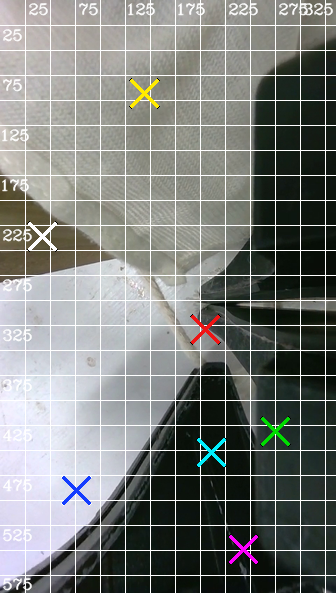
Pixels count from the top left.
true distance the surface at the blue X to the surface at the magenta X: 18.1 cm
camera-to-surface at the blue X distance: 23.0 cm
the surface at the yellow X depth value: 5.2 cm
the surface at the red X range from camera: 18.0 cm
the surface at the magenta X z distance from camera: 9.2 cm
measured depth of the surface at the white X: 8.1 cm
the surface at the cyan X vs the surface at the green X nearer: The surface at the green X
